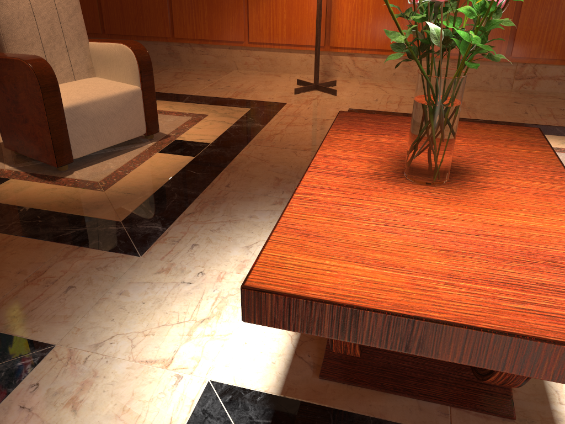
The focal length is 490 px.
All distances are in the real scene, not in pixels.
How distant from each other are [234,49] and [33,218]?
3199 millimetres

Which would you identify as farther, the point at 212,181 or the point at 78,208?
the point at 212,181

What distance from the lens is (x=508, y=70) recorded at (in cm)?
435

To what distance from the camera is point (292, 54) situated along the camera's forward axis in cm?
479

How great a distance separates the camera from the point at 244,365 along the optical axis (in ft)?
4.70

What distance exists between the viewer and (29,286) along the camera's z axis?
1756 millimetres

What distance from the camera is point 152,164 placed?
2.77m

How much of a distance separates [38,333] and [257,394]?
0.74 metres

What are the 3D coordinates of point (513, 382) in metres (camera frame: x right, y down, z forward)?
(0.51, 0.42, 1.08)

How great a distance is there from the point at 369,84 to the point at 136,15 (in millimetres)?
2480

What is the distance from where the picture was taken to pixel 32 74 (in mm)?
2400

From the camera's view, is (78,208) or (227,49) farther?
(227,49)

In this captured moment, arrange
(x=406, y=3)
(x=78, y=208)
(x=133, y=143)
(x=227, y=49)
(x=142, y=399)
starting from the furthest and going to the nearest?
(x=227, y=49)
(x=406, y=3)
(x=133, y=143)
(x=78, y=208)
(x=142, y=399)

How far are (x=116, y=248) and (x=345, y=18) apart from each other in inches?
131

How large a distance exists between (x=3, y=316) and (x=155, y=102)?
1746 millimetres

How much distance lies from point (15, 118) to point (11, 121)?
0.05 m

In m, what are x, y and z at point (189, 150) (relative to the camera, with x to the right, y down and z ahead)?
(-0.56, -0.25, 2.96)

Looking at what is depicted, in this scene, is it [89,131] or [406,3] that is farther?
[406,3]

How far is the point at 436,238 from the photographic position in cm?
106

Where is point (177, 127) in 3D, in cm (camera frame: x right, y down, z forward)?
(-72, -44, 335)

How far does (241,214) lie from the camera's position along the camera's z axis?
225 centimetres

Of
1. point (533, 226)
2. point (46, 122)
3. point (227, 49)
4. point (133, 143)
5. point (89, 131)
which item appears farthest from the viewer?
point (227, 49)

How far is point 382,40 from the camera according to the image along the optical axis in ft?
14.7
